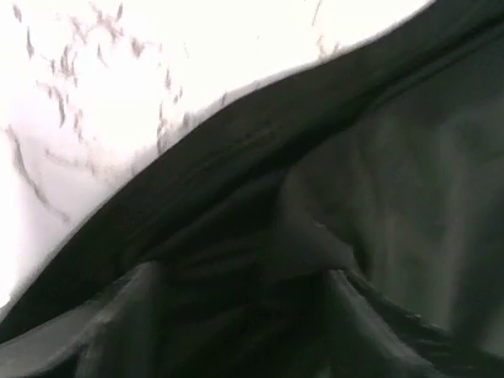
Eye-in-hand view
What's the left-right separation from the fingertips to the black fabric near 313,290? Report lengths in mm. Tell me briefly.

From here, 24mm right.

